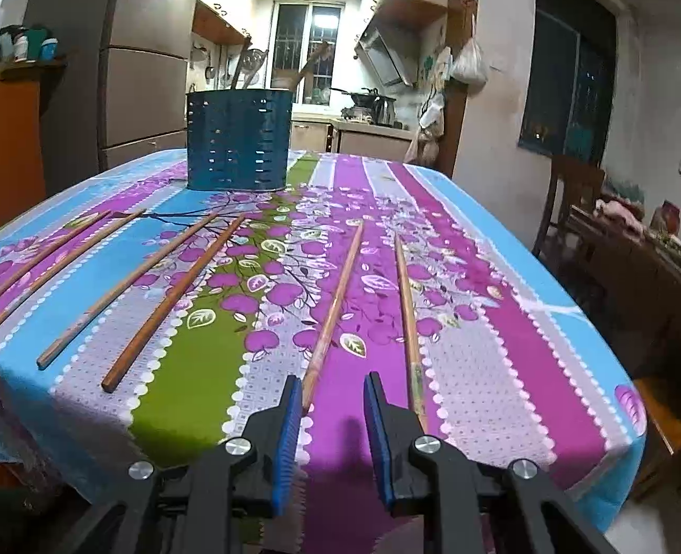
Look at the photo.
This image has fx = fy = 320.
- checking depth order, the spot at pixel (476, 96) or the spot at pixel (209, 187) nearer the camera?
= spot at pixel (209, 187)
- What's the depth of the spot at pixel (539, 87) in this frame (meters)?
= 1.333
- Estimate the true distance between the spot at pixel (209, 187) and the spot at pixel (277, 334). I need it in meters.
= 0.321
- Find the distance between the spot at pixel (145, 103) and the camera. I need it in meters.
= 0.909
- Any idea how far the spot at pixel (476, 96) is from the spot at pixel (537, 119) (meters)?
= 0.452
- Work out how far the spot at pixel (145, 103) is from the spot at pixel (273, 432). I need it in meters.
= 1.290
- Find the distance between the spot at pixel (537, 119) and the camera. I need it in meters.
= 1.432
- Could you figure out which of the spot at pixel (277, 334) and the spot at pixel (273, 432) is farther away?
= spot at pixel (277, 334)
